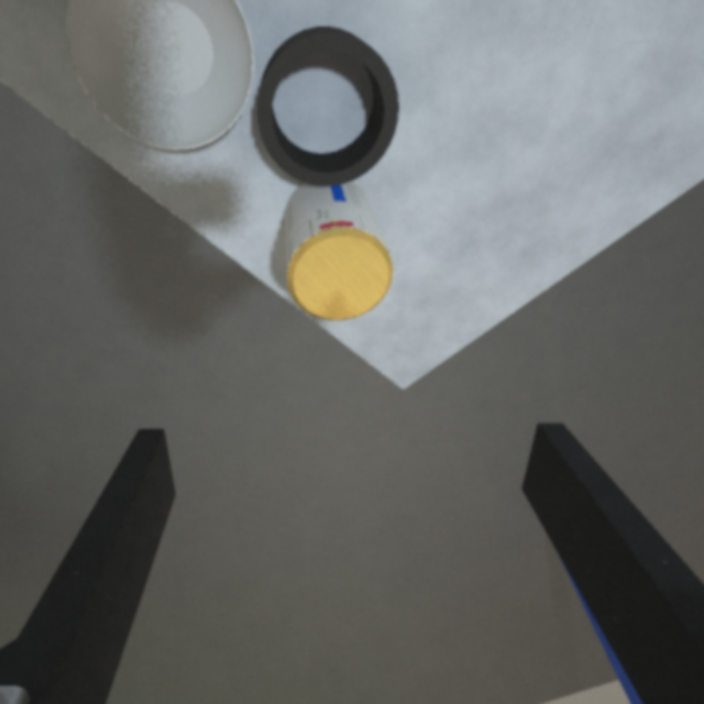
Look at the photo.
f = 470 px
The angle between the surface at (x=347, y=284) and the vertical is 90°.
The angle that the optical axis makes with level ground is 50°.
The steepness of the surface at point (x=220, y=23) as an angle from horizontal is 42°.
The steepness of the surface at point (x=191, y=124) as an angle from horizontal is 47°.
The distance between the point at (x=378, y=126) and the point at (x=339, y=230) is 0.09 m.
